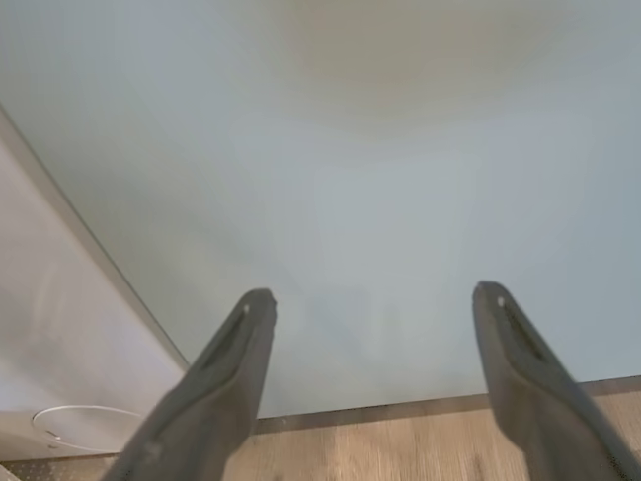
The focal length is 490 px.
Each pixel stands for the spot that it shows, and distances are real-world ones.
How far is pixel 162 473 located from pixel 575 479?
2.24 inches

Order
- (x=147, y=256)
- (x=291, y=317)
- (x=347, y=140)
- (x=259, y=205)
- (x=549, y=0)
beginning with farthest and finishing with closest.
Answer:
(x=291, y=317), (x=147, y=256), (x=259, y=205), (x=347, y=140), (x=549, y=0)

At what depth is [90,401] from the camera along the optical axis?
16.37 inches

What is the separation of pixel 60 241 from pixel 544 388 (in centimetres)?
26.7

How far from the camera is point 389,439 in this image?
1.625 feet

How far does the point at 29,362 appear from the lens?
1.205 feet

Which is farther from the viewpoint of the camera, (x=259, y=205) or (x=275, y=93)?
(x=259, y=205)

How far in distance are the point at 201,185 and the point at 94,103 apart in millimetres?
58

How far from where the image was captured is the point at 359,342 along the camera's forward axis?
35.3 centimetres

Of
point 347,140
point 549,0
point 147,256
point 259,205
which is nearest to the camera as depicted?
point 549,0

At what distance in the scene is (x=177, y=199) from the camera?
249mm

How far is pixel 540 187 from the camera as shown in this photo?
24.3 cm

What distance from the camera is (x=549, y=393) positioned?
7.3 centimetres

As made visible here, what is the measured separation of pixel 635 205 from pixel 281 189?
198 millimetres

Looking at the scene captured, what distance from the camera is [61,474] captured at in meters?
0.535

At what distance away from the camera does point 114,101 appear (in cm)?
20.9

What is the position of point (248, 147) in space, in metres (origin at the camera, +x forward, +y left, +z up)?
(0.226, 0.032, 0.042)

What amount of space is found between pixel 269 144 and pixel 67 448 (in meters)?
0.428

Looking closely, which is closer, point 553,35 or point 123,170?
point 553,35

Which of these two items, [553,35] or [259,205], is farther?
[259,205]

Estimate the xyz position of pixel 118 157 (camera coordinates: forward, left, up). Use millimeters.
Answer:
(230, 91, 38)

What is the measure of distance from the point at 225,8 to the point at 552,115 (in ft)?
0.484

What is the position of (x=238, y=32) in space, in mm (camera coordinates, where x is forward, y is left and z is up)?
(186, 30, 79)
